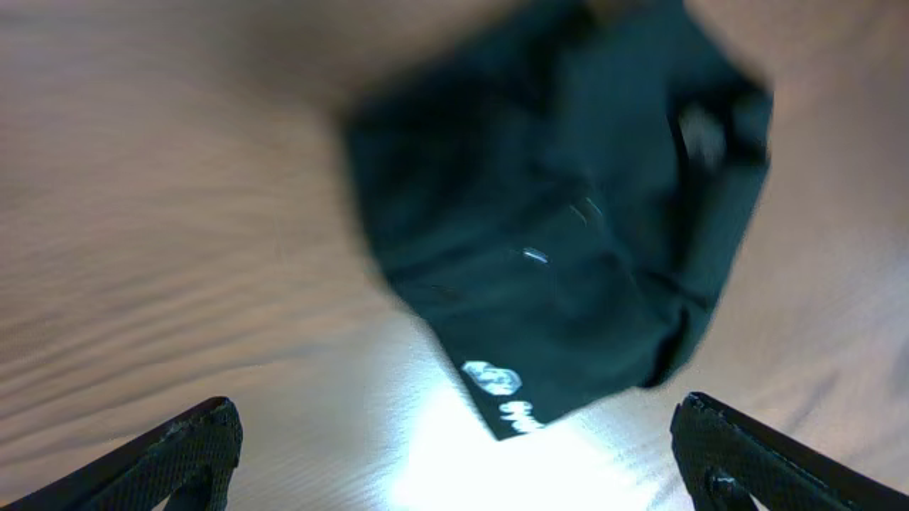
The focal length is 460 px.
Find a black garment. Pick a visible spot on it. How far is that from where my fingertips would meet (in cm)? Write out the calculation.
Where the fingertips would meet: at (453, 419), depth: about 9.5 cm
Black garment: at (560, 165), depth: about 27.1 cm
Ahead = object depth - fingertip depth = 27.1 - 9.5 = 17.6 cm
Right of the fingertips: about 6.1 cm
Down from the fingertips: about -8.7 cm
Total distance = sqrt(ahead^2 + right^2 + down^2) = sqrt(17.6^2 + 6.1^2 + (-8.7)^2) = 20.6 cm
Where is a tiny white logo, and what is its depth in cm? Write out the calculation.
Pixel: (493, 378)
Edge pixels: (462, 370), (519, 388)
Apparent size = sqrt((519 - 462)^2 + (388 - 370)^2) = 60 px
Actual size: about 3.5 cm
Depth = focal length * actual size / apparent size = 460 * 3.5 / 60 = 26.8 cm
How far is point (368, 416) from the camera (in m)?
0.270
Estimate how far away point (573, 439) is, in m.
0.289
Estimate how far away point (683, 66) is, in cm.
28.5
